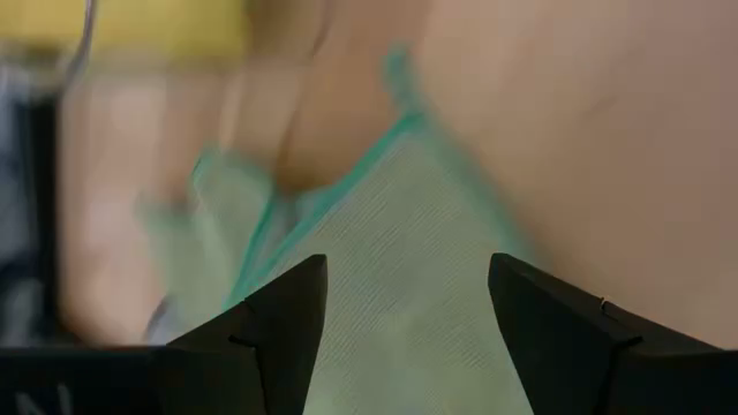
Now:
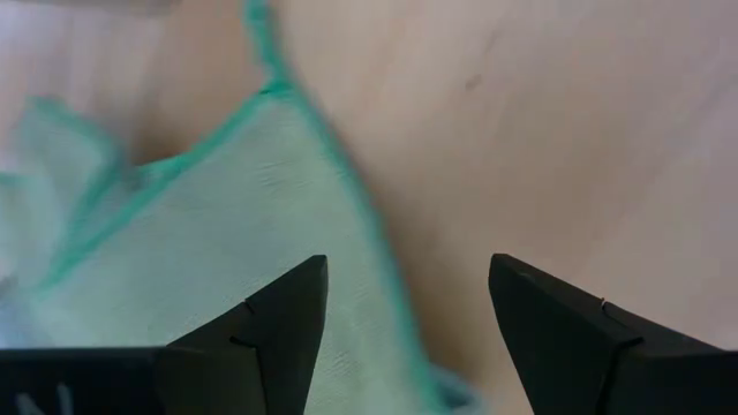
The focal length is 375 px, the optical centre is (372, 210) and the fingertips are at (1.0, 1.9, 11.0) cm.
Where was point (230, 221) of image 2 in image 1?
[375, 244]
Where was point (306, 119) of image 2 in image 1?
[440, 146]
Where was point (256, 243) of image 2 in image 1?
[397, 262]
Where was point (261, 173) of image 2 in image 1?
[400, 197]
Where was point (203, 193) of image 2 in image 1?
[353, 220]
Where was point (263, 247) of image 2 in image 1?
[403, 265]
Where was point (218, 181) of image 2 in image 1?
[365, 208]
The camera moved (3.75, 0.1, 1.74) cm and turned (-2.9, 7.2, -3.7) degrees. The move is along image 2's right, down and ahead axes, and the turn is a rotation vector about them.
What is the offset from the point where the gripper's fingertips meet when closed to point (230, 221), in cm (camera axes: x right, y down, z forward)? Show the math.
In image 1: (375, 244)
Lens distortion: small
With the camera's turn undone = (375, 244) rotated by (2.9, -7.2, 3.7) degrees = (326, 224)
Shift in x = 326 - 230 = 96 px
Pixels from centre = 326 - 372 = -46 px
Depth = (focal length * move right - pixels from centre * move ahead) / shift = (375 * 3.75 - (-46) * 1.74) / 96 = (1406.25 - (-80.04)) / 96 = 1486.29 / 96 = 15.5 cm
Right of the camera = (x - centre x) * depth / focal length = (230 - 372) * 15.5 / 375 = -5.9 cm
Down from the camera = (y - centre y) * depth / focal length = (221 - 210) * 15.5 / 375 = 0.5 cm
From the fingertips = (right, down, depth) - fingertips = (-5.9, 0.5, 15.5) - (1.0, 1.9, 11.0) = (-6.9, -1.4, 4.5) cm
Is that point where the fingertips would close? no
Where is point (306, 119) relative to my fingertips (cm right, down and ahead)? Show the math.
In image 1: (440, 146)
Lens distortion: small
With the camera's turn undone = (440, 146) rotated by (2.9, -7.2, 3.7) degrees = (397, 130)
Shift in x = 397 - 306 = 91 px
Pixels from centre = 397 - 372 = 25 px
Depth = (focal length * move right - pixels from centre * move ahead) / shift = (375 * 3.75 - 25 * 1.74) / 91 = (1406.25 - 43.5) / 91 = 1362.75 / 91 = 15.0 cm
Right of the camera = (x - centre x) * depth / focal length = (306 - 372) * 15.0 / 375 = -2.6 cm
Down from the camera = (y - centre y) * depth / focal length = (119 - 210) * 15.0 / 375 = -3.6 cm
From the fingertips = (right, down, depth) - fingertips = (-2.6, -3.6, 15.0) - (1.0, 1.9, 11.0) = (-3.6, -5.5, 4.0) cm
Is that point where the fingertips would close? no
